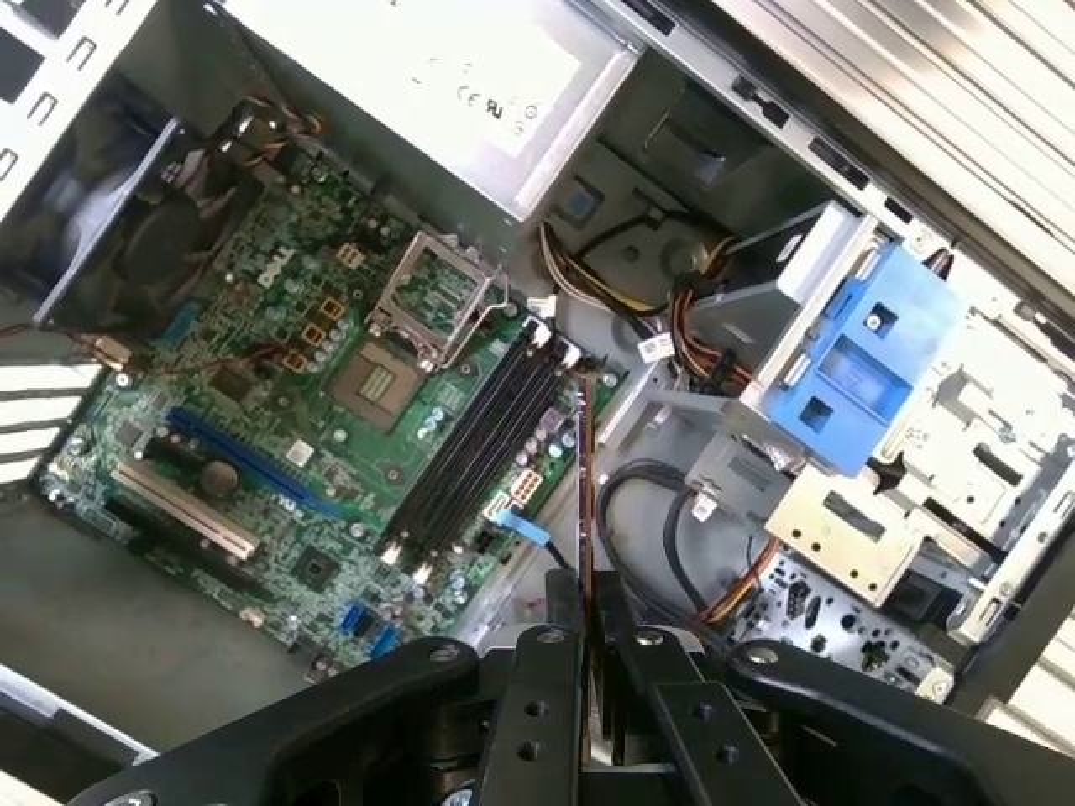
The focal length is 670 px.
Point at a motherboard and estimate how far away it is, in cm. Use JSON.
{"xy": [314, 449], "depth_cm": 38.1}
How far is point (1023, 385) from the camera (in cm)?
26.4
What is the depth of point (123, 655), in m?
0.304
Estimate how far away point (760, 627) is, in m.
0.392
